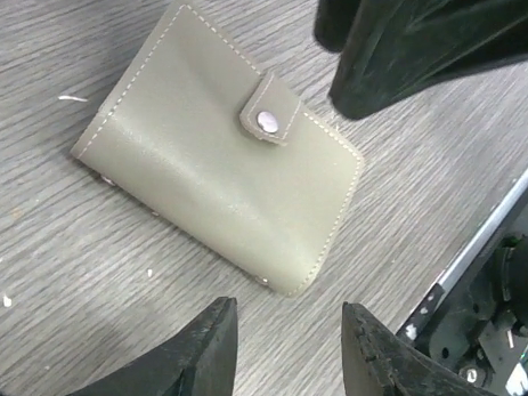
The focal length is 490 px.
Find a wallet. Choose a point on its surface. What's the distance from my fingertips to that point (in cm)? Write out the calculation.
Where the fingertips would meet: at (288, 312), depth ≈ 14.9 cm
Wallet: at (204, 136), depth ≈ 18.1 cm
Forward = object depth - fingertip depth = 18.1 - 14.9 = 3.2 cm
Right of the fingertips ≈ -3.1 cm
Down from the fingertips ≈ -6.1 cm
Distance = √(forward² + right² + down²) = √(3.2² + (-3.1)² + (-6.1)²) = 7.6 cm
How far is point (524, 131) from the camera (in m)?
0.37
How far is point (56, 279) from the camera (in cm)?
17.1
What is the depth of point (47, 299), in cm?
16.9
